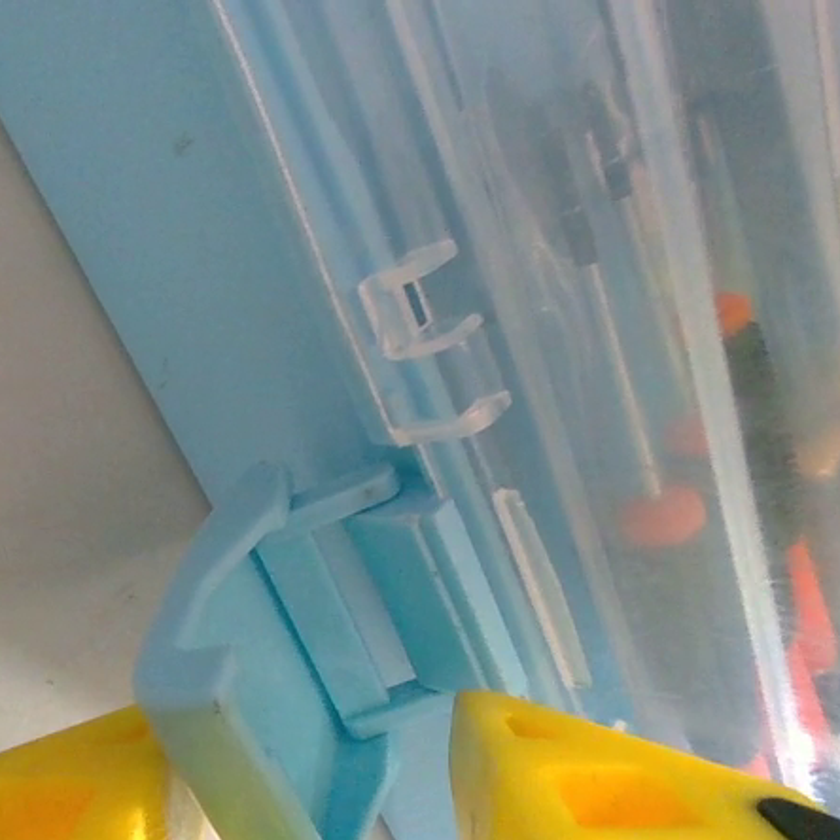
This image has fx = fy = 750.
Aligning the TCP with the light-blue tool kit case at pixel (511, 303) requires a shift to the right.
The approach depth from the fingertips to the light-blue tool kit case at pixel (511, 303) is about sixteen millimetres.
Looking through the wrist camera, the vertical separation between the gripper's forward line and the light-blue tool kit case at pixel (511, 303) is fifty millimetres up.
